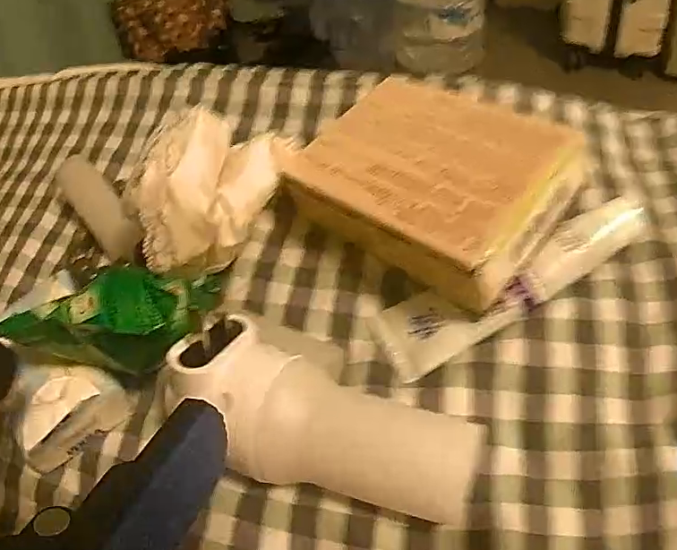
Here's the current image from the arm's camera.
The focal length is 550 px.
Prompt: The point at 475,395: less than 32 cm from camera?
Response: Yes.

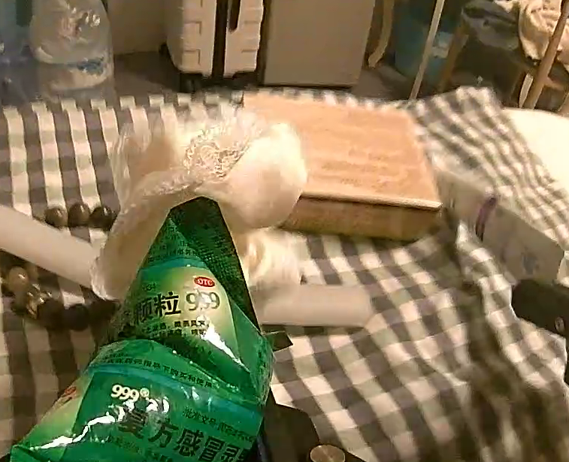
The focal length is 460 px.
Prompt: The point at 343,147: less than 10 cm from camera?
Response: No.

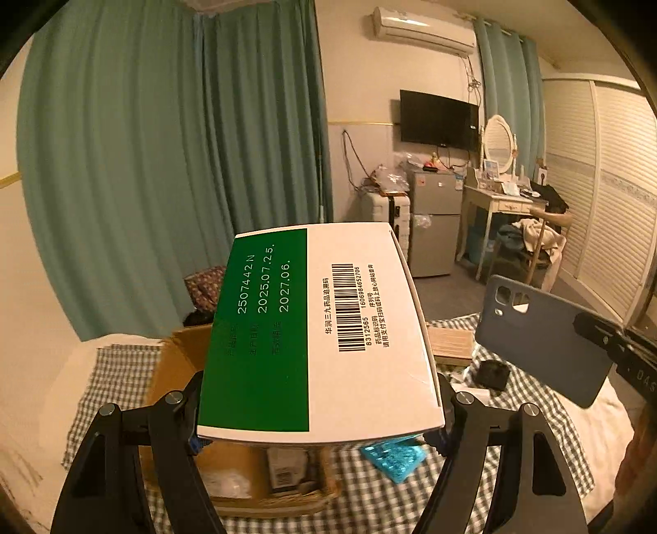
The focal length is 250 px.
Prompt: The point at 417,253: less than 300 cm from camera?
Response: Yes.

